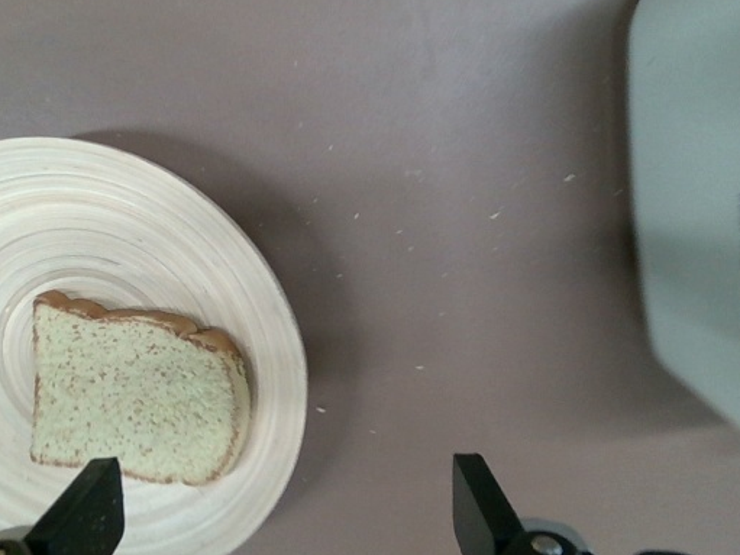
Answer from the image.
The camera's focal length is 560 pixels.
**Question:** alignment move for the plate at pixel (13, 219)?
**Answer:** Left 17.9cm, up 6.4cm

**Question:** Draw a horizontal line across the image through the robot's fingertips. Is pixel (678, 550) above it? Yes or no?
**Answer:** No

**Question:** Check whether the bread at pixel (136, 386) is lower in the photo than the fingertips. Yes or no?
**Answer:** No

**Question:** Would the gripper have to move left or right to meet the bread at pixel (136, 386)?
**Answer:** Left

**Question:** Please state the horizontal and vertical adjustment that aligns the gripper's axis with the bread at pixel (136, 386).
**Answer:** Left 10.5cm, down 3.9cm

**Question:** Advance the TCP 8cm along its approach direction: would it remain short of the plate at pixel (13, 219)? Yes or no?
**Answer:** Yes

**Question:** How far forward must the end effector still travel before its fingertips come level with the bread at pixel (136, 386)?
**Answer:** 18.3cm

